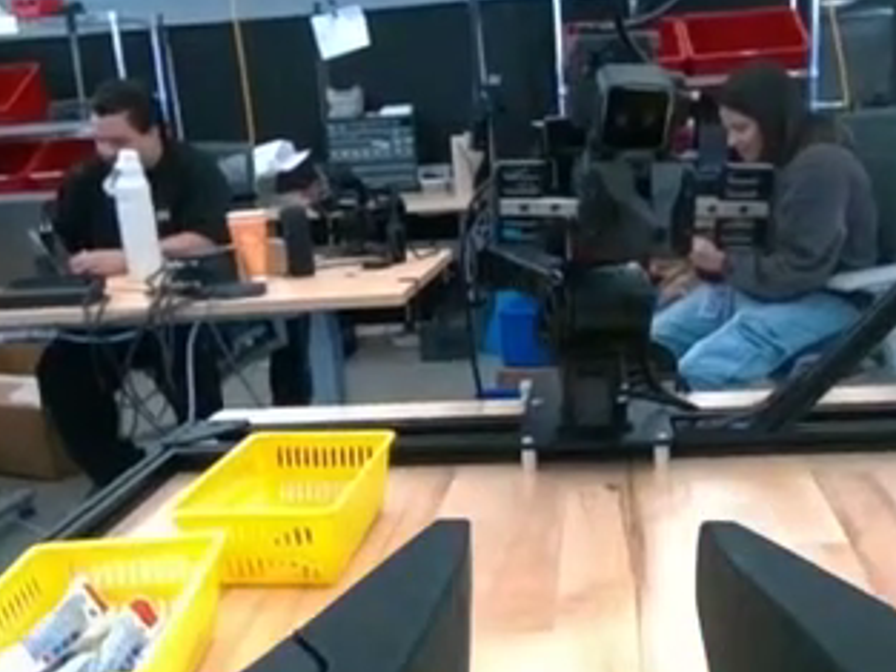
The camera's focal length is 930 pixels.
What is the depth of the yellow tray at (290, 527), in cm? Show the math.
True size ≈ 13.5 cm
Edge pixels: (173, 507), (379, 507)
Size in pixels = 379 - 173 = 206 px
Distance from the camera = focal length · true size / size in pixels = 930 · 13.5 / 206 = 60.9 cm
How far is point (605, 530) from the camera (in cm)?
63.5
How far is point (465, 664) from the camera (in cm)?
9.8
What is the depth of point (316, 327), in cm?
235.3
